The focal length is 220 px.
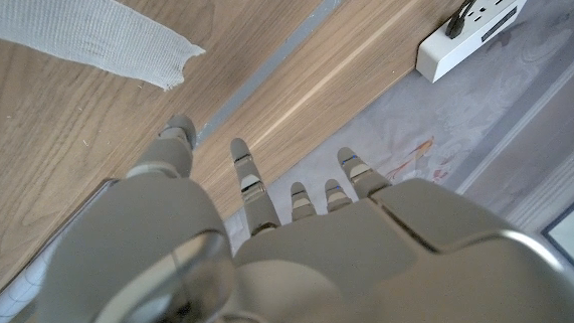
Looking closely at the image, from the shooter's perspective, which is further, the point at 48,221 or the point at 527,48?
the point at 527,48

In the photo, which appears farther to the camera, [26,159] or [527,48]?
[527,48]

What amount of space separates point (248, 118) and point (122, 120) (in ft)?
0.492

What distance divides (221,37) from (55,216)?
0.292 meters

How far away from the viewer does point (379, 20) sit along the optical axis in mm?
301

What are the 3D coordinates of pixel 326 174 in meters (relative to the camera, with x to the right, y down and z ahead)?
(0.081, 0.026, 0.484)

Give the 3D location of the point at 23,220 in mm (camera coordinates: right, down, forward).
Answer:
(-309, 64, 241)

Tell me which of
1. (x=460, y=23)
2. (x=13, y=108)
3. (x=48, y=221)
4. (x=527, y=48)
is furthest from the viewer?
(x=527, y=48)

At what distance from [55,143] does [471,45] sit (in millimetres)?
585

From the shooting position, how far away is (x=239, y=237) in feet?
1.740

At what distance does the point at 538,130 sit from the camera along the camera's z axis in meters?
0.366

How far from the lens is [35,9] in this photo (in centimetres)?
12.8

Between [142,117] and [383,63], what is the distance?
1.210ft

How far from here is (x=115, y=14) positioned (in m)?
0.150

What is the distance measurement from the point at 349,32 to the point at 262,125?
0.161 meters

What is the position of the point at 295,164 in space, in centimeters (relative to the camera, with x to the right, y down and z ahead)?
(1.7, 0.6, 52.0)

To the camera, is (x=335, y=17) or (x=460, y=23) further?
(x=460, y=23)

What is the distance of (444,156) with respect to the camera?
413 mm

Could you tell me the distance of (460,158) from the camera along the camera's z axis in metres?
0.403

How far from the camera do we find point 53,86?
16.1 cm

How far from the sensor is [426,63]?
1.353 ft

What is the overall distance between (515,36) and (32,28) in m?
0.617

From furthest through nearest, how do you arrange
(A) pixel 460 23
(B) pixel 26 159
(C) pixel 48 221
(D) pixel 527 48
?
(D) pixel 527 48, (A) pixel 460 23, (C) pixel 48 221, (B) pixel 26 159
